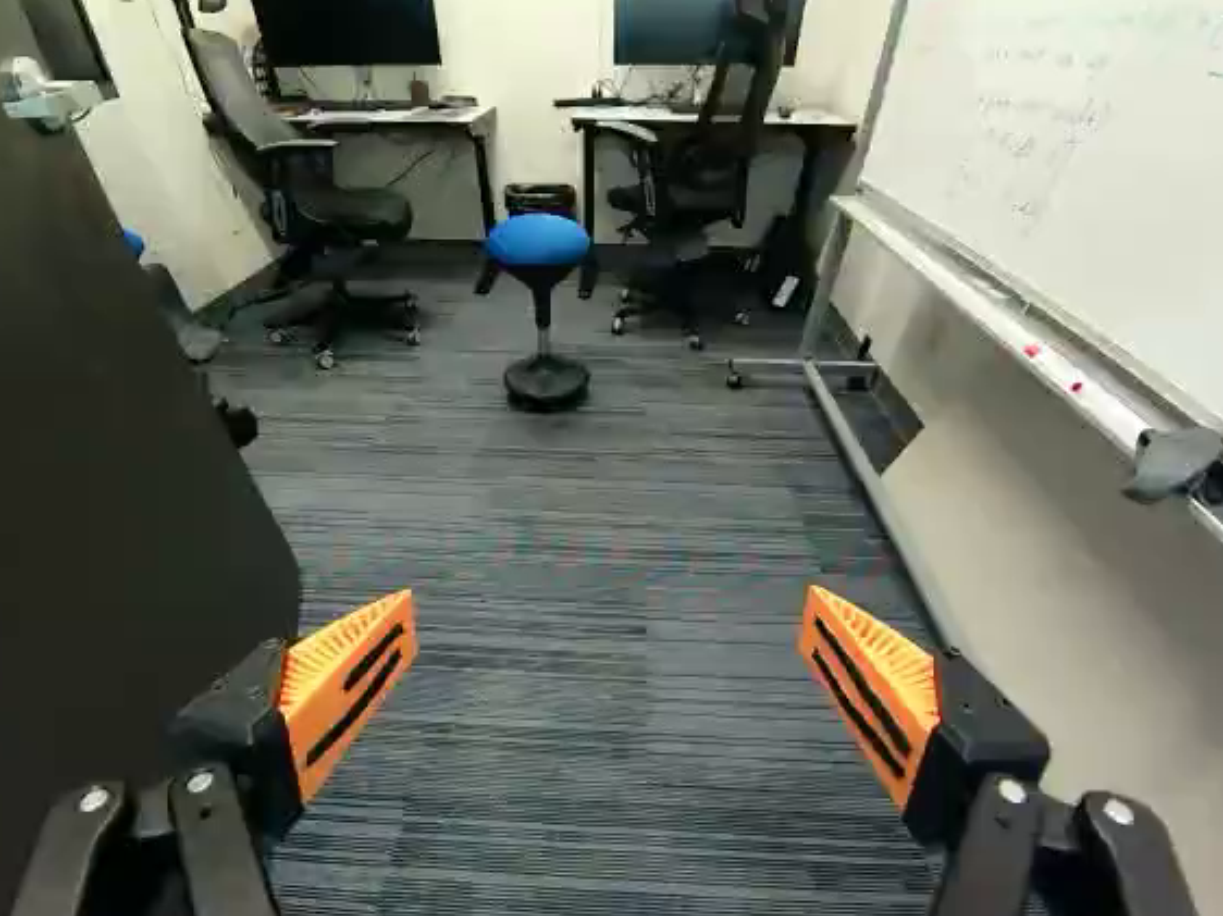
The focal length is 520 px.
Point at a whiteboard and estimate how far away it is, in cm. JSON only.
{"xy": [1078, 125], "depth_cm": 77.7}
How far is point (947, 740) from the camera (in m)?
0.110
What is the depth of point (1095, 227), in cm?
74.7
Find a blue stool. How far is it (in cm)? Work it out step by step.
Pixel: (536, 246)
Edge pixels: (537, 214), (537, 410)
Size in the image = 410 - 214 = 196 px
Physical size ≈ 61.2 cm
Depth = focal length × physical size / size in the image = 520 × 61.2 / 196 = 162.4 cm
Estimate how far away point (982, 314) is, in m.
0.933
